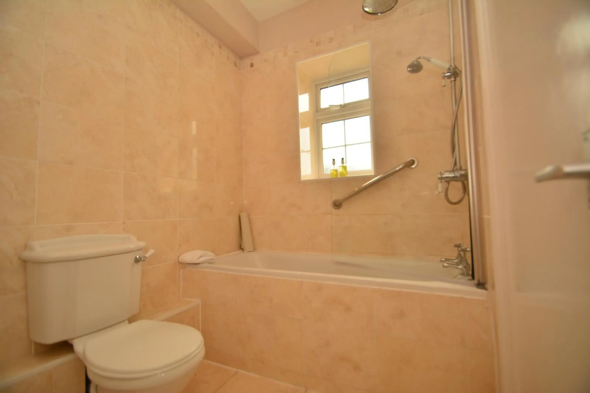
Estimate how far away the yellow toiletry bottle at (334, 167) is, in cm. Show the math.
Endpoints: (334, 158), (334, 178)
Real size ≈ 15.8 cm
Size in pixels = 178 - 158 = 20 px
Focal length ≈ 240 px
Depth = focal length × real size / size in pixels = 240 × 15.8 / 20 = 189.6 cm
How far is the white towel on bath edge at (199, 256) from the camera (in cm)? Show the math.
Endpoints: (178, 257), (216, 257)
Real size ≈ 26.5 cm
Size in pixels = 216 - 178 = 38 px
Depth = focal length × real size / size in pixels = 240 × 26.5 / 38 = 167.4 cm
